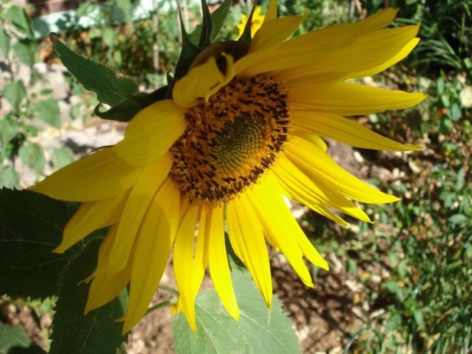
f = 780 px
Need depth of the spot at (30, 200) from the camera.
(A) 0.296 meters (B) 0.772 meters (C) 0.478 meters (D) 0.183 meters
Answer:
C
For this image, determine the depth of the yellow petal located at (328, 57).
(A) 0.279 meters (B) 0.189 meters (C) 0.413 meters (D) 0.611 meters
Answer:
C
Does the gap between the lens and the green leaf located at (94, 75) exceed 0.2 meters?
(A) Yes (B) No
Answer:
A
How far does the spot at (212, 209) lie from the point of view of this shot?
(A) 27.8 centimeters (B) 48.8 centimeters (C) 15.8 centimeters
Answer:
B
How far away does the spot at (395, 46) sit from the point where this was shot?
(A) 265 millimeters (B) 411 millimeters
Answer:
B
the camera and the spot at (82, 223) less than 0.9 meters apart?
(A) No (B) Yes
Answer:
B
